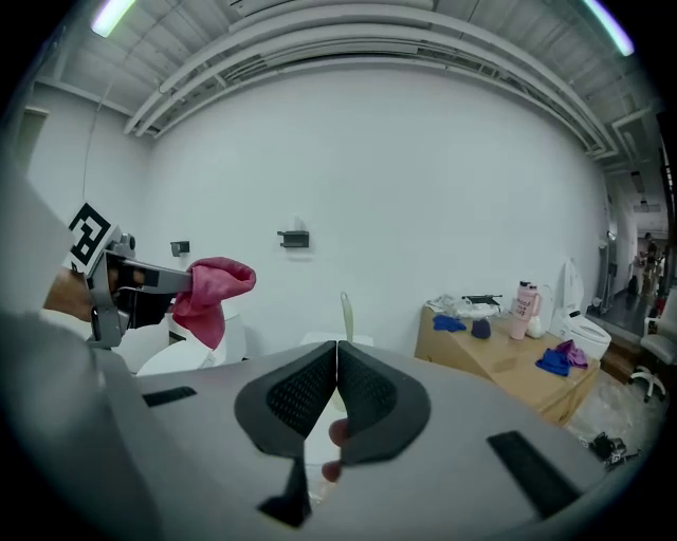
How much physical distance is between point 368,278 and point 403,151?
809 mm

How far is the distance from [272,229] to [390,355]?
103.2 centimetres

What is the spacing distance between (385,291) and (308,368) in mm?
901

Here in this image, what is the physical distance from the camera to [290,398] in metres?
0.063

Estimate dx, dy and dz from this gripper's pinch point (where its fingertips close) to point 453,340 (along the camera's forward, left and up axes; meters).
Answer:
(0.443, -0.473, -0.244)

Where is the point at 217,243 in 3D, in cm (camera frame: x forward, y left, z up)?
(102.3, 92.7, 19.3)

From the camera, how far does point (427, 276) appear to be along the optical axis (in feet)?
2.916

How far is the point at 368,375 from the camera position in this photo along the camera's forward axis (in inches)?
2.87

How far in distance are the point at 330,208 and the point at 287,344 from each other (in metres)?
0.965

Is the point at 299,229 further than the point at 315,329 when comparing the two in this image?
No

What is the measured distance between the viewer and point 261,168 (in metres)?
0.911

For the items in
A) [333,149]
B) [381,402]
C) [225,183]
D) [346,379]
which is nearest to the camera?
[381,402]

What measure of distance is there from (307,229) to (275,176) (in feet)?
1.389

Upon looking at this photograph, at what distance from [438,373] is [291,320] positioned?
42.09 inches

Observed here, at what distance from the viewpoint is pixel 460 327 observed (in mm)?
620

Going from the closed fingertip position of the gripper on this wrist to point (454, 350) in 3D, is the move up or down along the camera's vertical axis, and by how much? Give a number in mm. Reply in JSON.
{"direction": "down", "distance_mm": 276}

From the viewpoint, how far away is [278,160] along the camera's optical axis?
35.10 inches

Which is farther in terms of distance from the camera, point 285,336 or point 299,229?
point 285,336

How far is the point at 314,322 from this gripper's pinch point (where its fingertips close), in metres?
0.956

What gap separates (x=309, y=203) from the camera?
0.911 metres

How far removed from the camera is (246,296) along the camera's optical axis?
1.041 meters

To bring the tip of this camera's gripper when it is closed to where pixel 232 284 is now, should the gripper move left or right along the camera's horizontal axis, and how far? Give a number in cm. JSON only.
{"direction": "left", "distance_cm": 13.1}

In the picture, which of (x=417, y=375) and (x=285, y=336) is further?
(x=285, y=336)

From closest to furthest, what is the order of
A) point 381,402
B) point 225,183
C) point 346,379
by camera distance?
1. point 381,402
2. point 346,379
3. point 225,183

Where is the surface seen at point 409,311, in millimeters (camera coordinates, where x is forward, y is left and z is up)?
(925, -428, -260)

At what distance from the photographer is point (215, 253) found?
40.77 inches

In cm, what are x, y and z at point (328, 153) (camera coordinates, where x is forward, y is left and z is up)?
(85.6, 7.5, 71.0)
